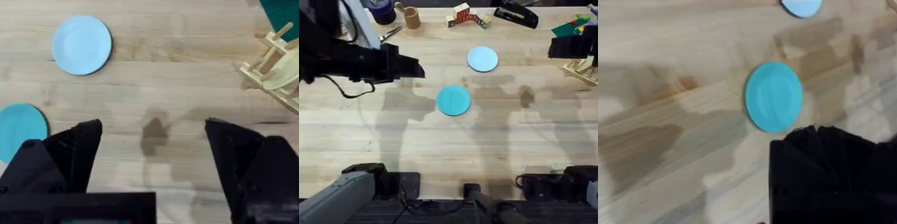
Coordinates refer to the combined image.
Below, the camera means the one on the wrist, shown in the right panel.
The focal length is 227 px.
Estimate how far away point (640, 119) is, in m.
0.27
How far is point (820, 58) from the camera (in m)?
0.44
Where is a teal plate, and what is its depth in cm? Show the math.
Pixel: (774, 96)
Endpoints: (770, 132), (774, 62)
Apparent size = sqrt((774 - 770)**2 + (132 - 62)**2) = 70 px
True size ~ 11.4 cm
Depth = focal length * true size / apparent size = 227 * 11.4 / 70 = 37.0 cm
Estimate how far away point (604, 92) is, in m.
0.24
